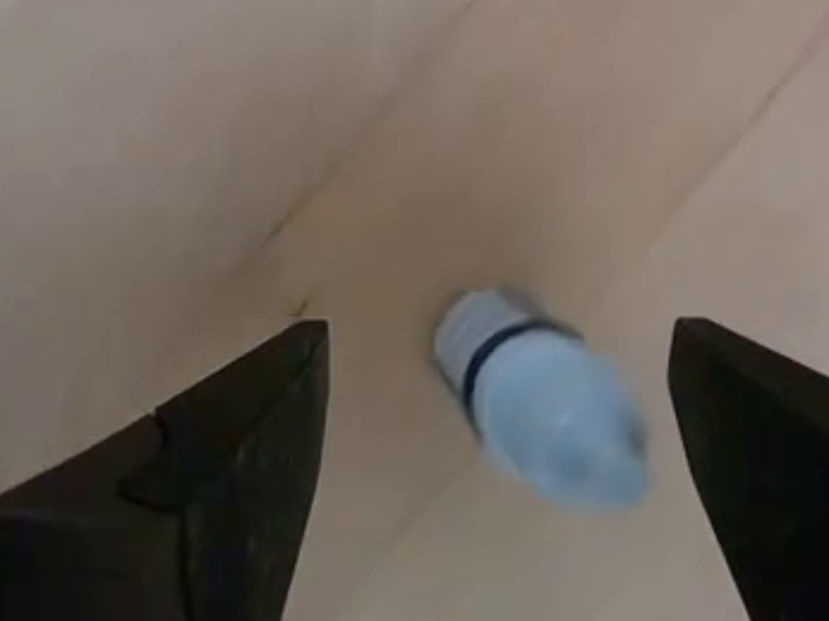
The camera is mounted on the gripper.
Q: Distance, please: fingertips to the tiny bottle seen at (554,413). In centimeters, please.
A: 2.4
